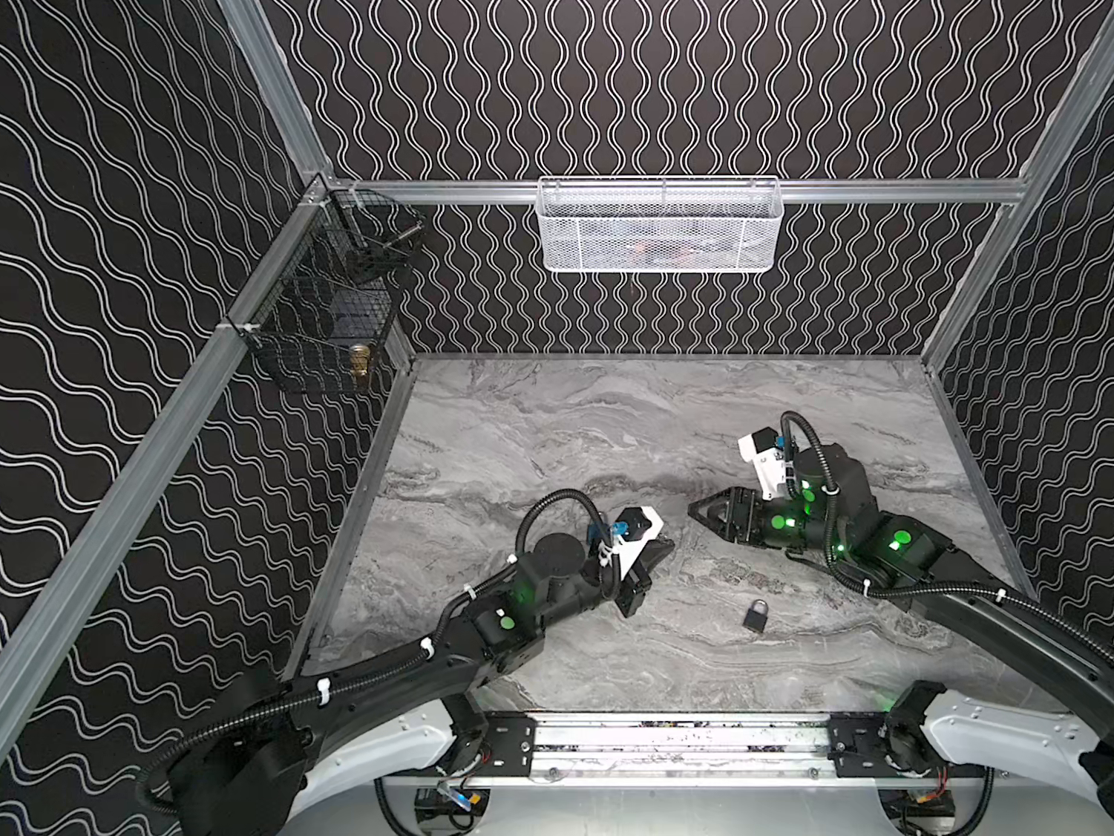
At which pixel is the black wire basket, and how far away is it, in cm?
(339, 275), 101.2 cm
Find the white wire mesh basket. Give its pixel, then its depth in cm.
(597, 222), 102.8 cm
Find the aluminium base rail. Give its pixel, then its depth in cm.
(691, 750), 76.9 cm
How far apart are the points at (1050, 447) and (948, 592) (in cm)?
56.3
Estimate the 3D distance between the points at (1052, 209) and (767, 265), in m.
0.470
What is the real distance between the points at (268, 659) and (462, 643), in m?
0.475
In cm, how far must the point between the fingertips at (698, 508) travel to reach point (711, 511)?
2.5
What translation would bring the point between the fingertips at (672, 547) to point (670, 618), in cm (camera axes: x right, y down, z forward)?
0.4, 14.0, 11.7
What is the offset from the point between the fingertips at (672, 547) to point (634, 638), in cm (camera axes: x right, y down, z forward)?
-5.2, 16.4, 9.9
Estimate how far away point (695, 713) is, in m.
0.790
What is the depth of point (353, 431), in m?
1.060
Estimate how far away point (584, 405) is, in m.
1.144
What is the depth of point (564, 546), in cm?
60.9
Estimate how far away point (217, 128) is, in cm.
71.4
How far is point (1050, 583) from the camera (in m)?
0.903
